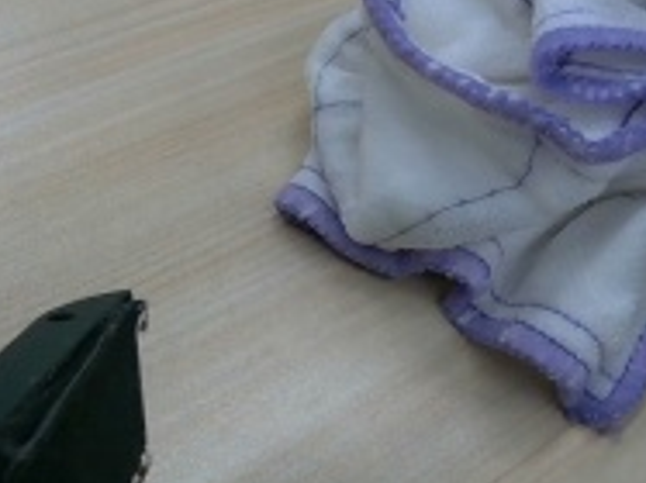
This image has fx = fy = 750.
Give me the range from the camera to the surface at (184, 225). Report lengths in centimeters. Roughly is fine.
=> 16 centimeters
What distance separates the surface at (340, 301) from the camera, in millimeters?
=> 155 millimeters
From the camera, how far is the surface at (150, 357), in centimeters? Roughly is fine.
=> 14 centimeters
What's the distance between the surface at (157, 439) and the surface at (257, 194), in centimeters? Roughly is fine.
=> 6 centimeters
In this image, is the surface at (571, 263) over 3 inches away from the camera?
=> yes
